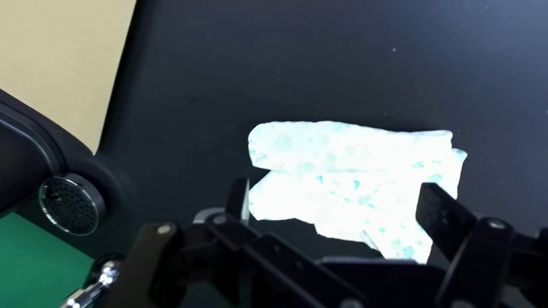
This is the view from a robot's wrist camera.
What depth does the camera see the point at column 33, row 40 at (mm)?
The point at column 33, row 40 sits about 364 mm away.

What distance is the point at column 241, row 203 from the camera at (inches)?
Roughly 5.1 in.

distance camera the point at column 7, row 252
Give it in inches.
Around 20.9 in.

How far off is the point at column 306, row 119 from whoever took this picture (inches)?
It's about 13.1 in away.

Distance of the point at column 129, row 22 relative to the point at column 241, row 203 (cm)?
Around 29.1 cm.

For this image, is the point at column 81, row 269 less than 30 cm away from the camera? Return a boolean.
false

